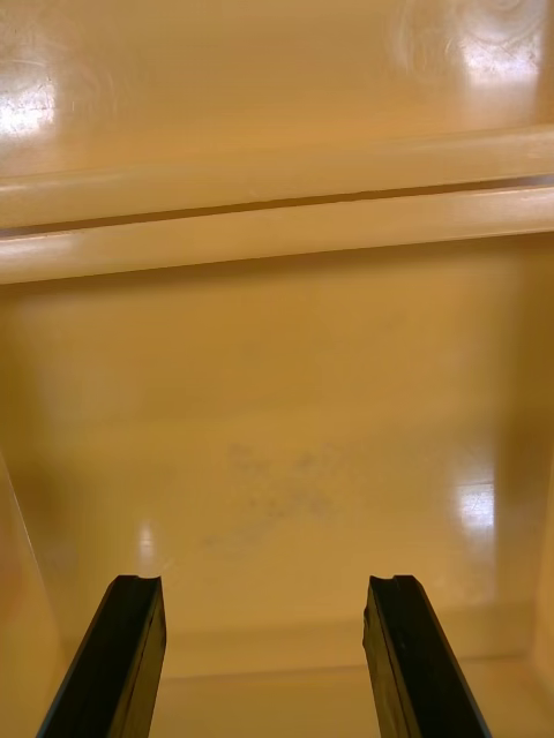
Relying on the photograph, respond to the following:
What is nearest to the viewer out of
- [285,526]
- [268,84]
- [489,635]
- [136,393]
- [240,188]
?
[240,188]

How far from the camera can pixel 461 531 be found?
26.4 centimetres

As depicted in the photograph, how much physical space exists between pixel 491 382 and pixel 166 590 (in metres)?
0.220

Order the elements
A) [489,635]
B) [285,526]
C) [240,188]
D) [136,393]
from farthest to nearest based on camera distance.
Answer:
[489,635], [285,526], [136,393], [240,188]

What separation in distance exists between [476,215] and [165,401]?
0.163 metres

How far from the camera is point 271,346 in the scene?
0.227 m

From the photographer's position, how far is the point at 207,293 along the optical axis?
0.218 metres

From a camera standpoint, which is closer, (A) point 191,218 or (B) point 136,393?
(A) point 191,218

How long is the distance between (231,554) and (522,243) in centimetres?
22.5

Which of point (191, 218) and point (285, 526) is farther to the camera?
point (285, 526)

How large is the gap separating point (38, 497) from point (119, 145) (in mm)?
188

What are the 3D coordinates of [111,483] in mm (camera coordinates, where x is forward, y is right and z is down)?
(249, -85, 63)

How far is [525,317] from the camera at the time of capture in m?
0.226

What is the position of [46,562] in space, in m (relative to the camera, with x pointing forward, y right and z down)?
(0.265, -0.130, 0.114)

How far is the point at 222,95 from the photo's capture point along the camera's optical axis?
19.2 centimetres

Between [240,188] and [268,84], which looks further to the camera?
[268,84]

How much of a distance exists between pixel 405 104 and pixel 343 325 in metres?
0.100

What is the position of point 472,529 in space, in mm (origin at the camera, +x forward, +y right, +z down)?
(264, 120, 94)

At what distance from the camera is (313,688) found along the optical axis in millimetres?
286

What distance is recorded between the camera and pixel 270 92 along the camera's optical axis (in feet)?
0.630

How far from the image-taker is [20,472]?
246 millimetres

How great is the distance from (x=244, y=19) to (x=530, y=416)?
9.20 inches

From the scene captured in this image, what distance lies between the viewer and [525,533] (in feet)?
0.872
